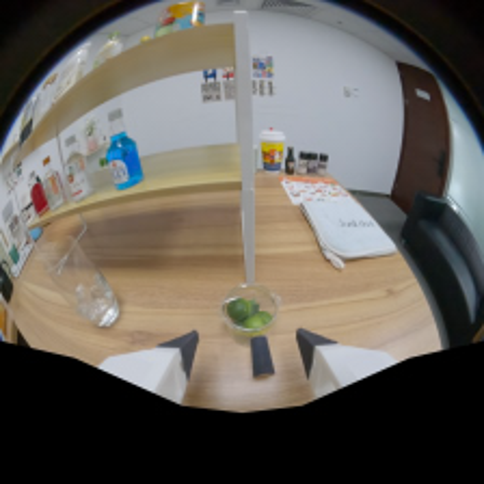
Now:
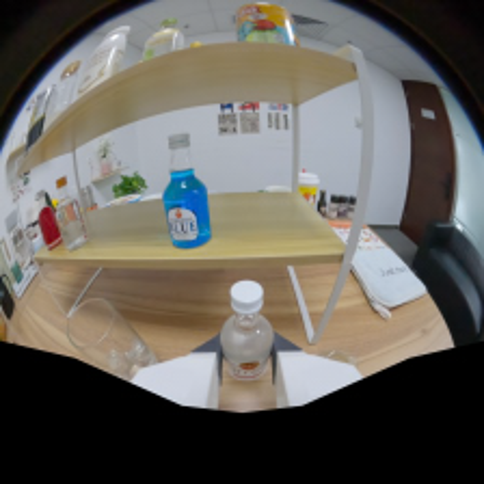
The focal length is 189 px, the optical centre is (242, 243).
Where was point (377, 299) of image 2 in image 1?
[329, 247]
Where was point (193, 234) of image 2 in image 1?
[125, 177]
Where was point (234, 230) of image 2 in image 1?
[163, 173]
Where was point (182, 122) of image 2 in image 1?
[166, 93]
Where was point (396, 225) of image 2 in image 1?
[387, 194]
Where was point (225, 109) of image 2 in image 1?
[208, 78]
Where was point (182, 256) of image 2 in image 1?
[118, 194]
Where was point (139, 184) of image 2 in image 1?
hidden
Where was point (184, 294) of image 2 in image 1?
[146, 242]
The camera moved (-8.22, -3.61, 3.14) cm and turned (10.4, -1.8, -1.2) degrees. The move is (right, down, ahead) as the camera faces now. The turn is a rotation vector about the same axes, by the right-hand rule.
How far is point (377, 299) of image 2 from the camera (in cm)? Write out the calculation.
In image 1: (329, 247)
Lens distortion: too large to triangulate
Depth by eye ≈ 26.1 cm
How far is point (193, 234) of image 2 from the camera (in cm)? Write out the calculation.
In image 1: (125, 177)
Lens distortion: too large to triangulate
Depth by eye ≈ 15.7 cm
